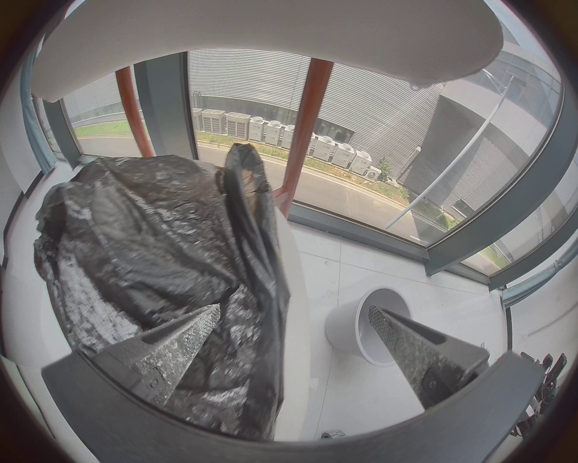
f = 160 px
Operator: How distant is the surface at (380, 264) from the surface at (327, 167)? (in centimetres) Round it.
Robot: That's roughly 56 centimetres.
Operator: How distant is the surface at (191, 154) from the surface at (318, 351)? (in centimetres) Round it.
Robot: That's roughly 98 centimetres.
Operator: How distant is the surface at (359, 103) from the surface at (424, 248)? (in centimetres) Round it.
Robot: That's roughly 86 centimetres.
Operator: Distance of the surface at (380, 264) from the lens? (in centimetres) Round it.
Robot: It's about 73 centimetres away.
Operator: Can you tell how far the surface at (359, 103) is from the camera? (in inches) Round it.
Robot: Looks like 14 inches.
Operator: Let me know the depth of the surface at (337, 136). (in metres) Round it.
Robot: 0.45 metres from the camera.
